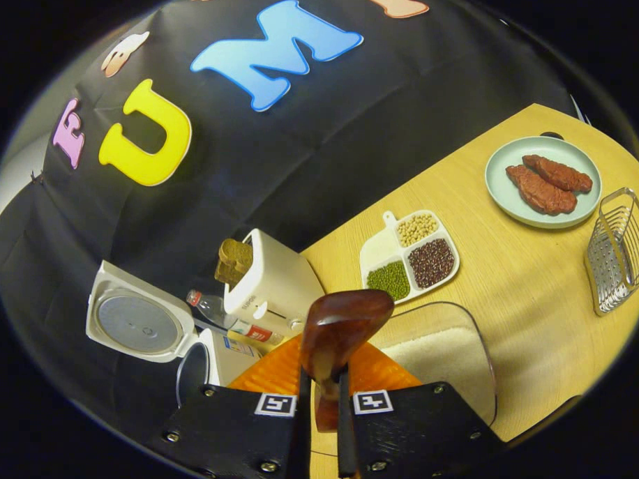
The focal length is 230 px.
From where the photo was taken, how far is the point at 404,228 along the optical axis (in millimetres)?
387

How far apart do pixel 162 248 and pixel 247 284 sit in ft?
1.72

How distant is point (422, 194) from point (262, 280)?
14.24 inches

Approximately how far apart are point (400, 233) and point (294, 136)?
352 mm

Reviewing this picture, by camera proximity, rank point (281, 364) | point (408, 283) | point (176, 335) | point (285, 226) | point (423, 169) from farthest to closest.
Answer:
point (285, 226) > point (423, 169) > point (176, 335) > point (408, 283) > point (281, 364)

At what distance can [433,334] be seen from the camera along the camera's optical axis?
233 mm

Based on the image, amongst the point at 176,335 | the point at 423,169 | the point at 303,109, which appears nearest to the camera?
the point at 176,335

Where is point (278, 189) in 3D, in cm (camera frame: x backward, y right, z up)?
(-57.0, -10.7, 14.9)

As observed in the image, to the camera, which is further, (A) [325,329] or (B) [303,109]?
(B) [303,109]

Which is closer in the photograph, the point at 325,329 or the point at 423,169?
the point at 325,329

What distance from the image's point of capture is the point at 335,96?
16.64 inches

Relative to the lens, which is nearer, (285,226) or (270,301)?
(270,301)

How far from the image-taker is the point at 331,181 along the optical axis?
0.56 metres

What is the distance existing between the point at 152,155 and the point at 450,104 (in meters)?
0.81

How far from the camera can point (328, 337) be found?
76mm

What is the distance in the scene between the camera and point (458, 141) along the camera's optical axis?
1.509 ft

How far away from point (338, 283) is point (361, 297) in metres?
0.38

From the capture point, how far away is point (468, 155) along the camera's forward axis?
1.262ft

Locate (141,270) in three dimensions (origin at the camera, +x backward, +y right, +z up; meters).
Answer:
(-0.651, -0.675, -0.135)

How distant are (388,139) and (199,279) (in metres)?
0.77

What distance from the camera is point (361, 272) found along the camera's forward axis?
0.40 m

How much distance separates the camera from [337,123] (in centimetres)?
46.7

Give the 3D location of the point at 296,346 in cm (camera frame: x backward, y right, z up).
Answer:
(-11.7, -1.4, -7.1)
